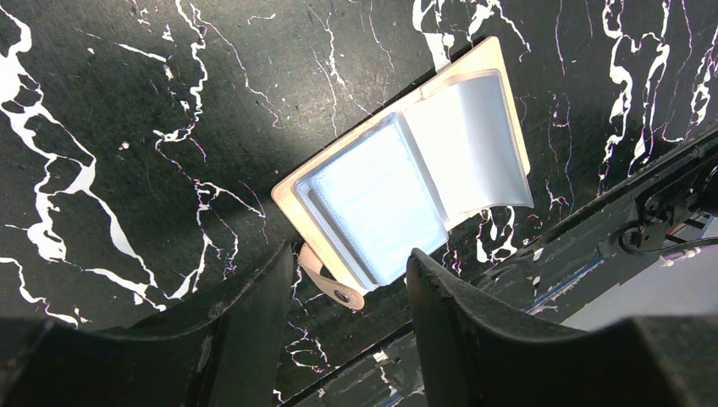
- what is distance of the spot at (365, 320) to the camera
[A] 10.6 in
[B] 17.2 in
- A
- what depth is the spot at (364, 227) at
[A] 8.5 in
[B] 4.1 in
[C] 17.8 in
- A
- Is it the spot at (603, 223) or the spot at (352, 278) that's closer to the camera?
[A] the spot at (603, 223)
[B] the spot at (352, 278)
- B
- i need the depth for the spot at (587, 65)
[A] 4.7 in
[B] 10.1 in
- B
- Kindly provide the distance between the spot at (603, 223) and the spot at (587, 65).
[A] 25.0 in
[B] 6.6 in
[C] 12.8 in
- B
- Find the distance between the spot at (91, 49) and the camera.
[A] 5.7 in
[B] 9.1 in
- A
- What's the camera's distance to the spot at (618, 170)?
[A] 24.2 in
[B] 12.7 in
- B
